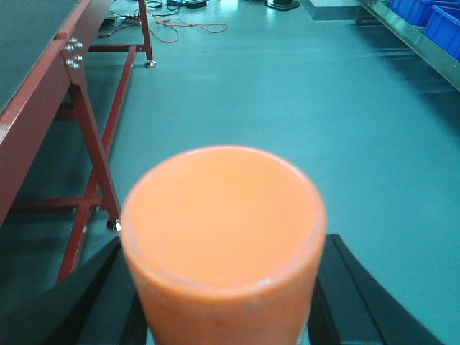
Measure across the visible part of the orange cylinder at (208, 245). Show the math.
True size ≈ 4.7 cm
Edges: (122, 245), (323, 245)
Size in the image = 323 − 122 = 201 px
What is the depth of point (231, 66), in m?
2.374
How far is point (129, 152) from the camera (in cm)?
173.1
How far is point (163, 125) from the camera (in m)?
1.892
